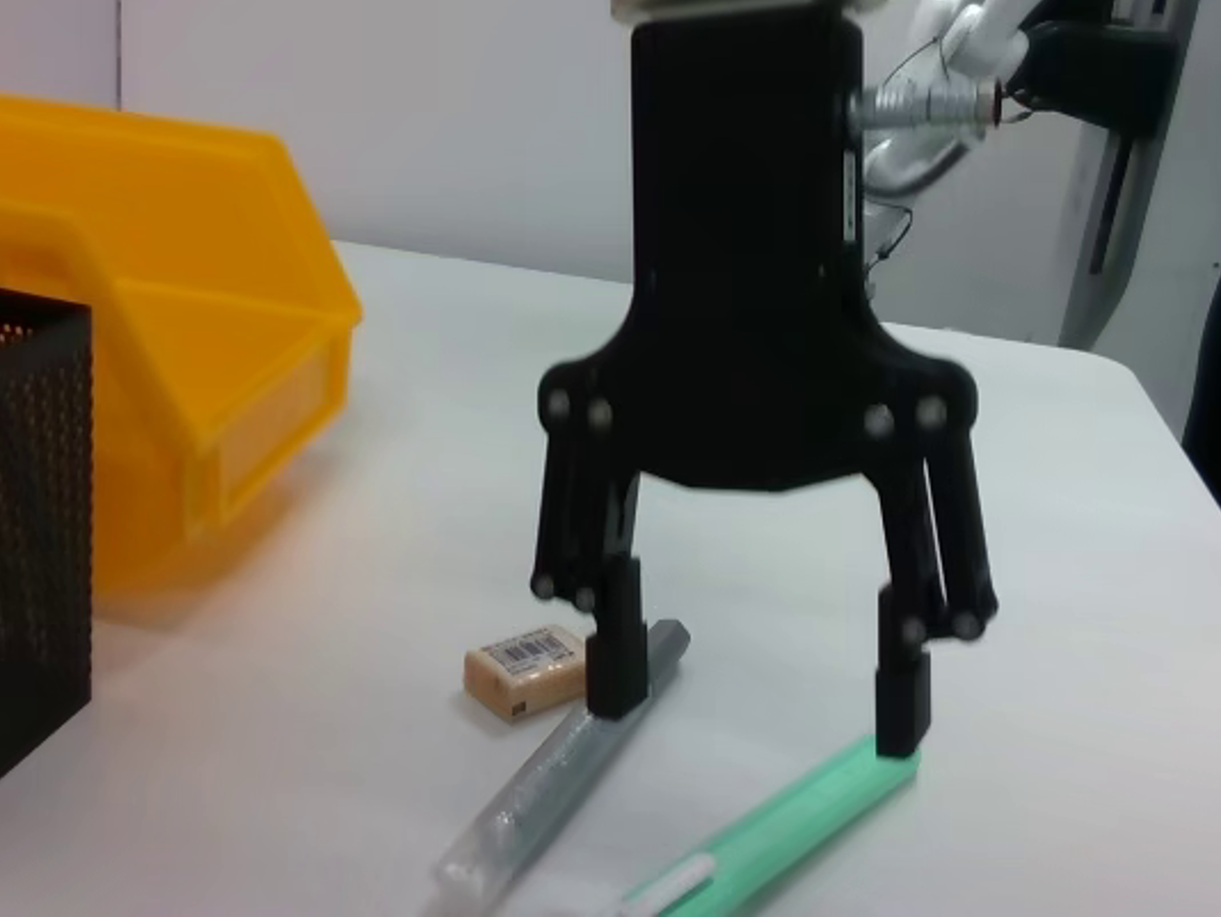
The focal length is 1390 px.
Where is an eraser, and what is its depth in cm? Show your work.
Pixel: (527, 675)
Opposite edges: (514, 637), (537, 709)
Apparent span = sqrt((537 - 514)^2 + (709 - 637)^2) = 76 px
Real span: about 2.2 cm
Depth = focal length * real span / apparent span = 1390 * 2.2 / 76 = 40.2 cm
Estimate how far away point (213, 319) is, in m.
0.50
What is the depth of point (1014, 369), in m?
0.72
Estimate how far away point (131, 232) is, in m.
0.51
